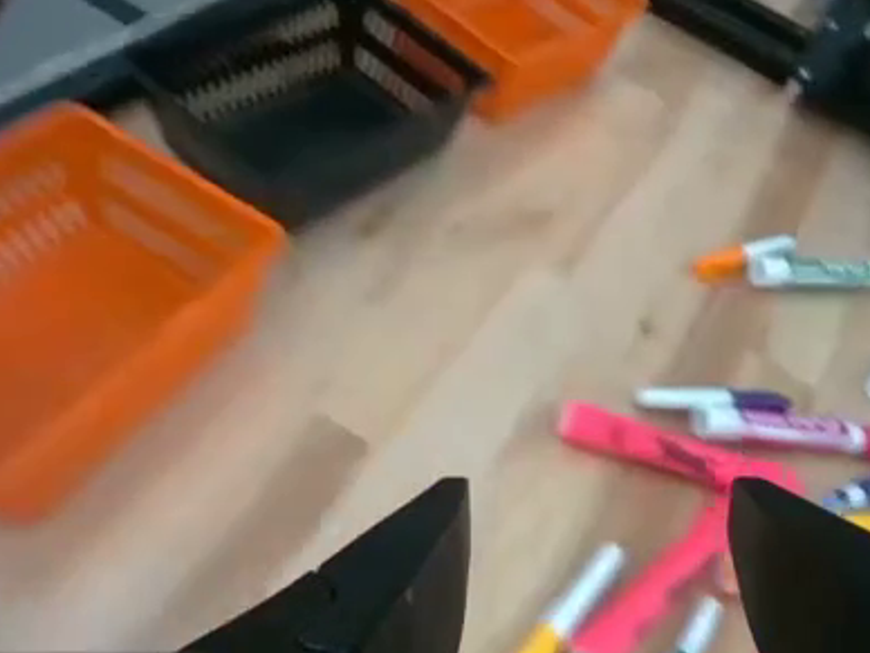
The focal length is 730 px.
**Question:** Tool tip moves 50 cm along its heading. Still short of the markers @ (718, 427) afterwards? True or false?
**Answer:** false

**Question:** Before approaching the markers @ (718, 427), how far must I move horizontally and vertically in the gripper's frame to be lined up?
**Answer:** Go 7.8 cm right and 8.7 cm down.

